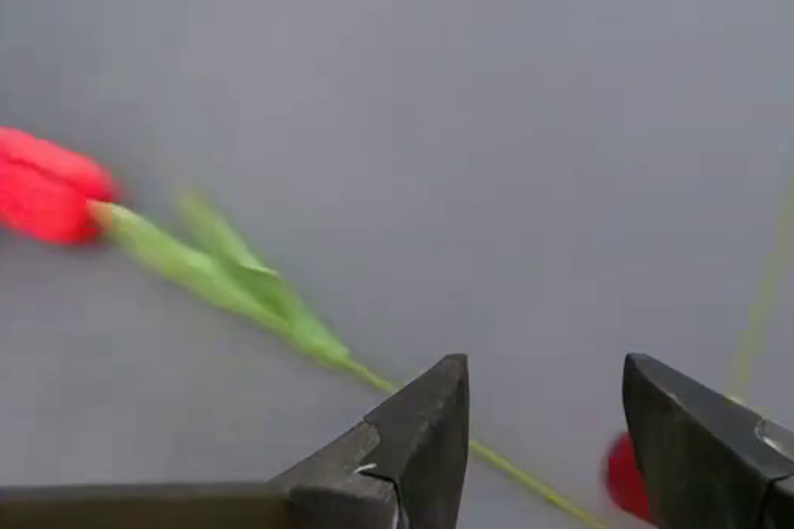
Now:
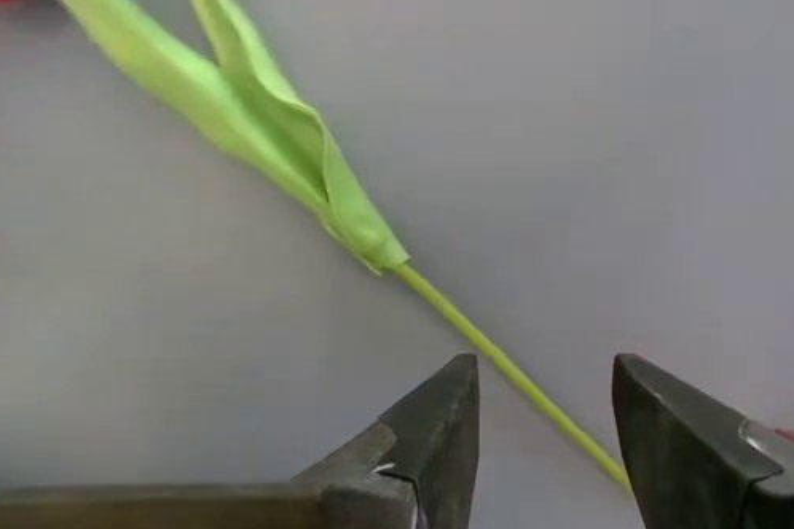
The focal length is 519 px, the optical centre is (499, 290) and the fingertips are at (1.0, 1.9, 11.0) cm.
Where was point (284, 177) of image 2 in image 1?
[258, 313]
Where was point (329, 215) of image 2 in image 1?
[289, 332]
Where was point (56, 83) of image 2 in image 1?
[107, 285]
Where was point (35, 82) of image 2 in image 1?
[94, 286]
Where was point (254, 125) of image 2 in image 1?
[235, 286]
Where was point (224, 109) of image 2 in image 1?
[216, 280]
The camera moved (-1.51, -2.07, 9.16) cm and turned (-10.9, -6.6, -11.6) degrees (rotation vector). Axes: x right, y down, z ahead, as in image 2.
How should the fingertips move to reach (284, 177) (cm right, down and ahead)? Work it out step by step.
Same point in image 1: (258, 313)
Lens distortion: small
Without the rotation = (258, 313) rotated by (10.9, 6.6, 11.6) degrees = (334, 173)
Parallax in x = 334 − 284 = 50 px
Pixels from centre = 334 − 499 = -165 px
Depth = (focal length × move right − pixels from centre × move ahead) / parallax = (519 × (-1.51) − (-165) × 9.16) / 50 = (-783.69 − (-1511.4)) / 50 = 727.71 / 50 = 14.6 cm
Right of the camera = (x − centre x) × depth / focal length = (284 − 499) × 14.6 / 519 = -6.0 cm
Down from the camera = (y − centre y) × depth / focal length = (177 − 290) × 14.6 / 519 = -3.2 cm
From the fingertips = (right, down, depth) − fingertips = (-6.0, -3.2, 14.6) − (1.0, 1.9, 11.0) = (-7.0, -5.1, 3.6) cm
Is that point where the fingertips would close? no
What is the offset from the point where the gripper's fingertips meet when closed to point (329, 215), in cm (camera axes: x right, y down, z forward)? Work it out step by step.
Same point in image 1: (289, 332)
Lens distortion: small
Without the rotation = (289, 332) rotated by (10.9, 6.6, 11.6) degrees = (360, 198)
Parallax in x = 360 − 329 = 31 px
Pixels from centre = 360 − 499 = -139 px
Depth = (focal length × move right − pixels from centre × move ahead) / parallax = (519 × (-1.51) − (-139) × 9.16) / 31 = (-783.69 − (-1273.24)) / 31 = 489.55 / 31 = 15.8 cm
Right of the camera = (x − centre x) × depth / focal length = (329 − 499) × 15.8 / 519 = -5.2 cm
Down from the camera = (y − centre y) × depth / focal length = (215 − 290) × 15.8 / 519 = -2.3 cm
From the fingertips = (right, down, depth) − fingertips = (-5.2, -2.3, 15.8) − (1.0, 1.9, 11.0) = (-6.2, -4.2, 4.8) cm
Is that point where the fingertips would close? no
